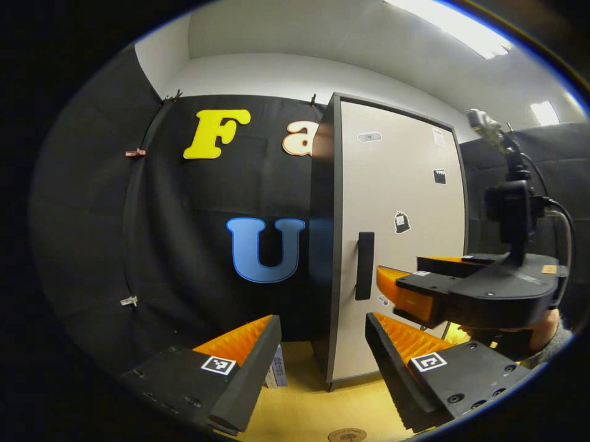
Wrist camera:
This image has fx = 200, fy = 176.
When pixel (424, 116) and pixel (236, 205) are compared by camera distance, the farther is pixel (236, 205).
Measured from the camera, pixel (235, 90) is 88.6 cm away.
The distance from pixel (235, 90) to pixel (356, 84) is 88.1 cm.
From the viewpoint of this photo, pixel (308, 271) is 71.7 cm away.
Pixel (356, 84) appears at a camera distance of 108.4 cm.
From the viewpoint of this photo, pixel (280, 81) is 94.9 cm away.
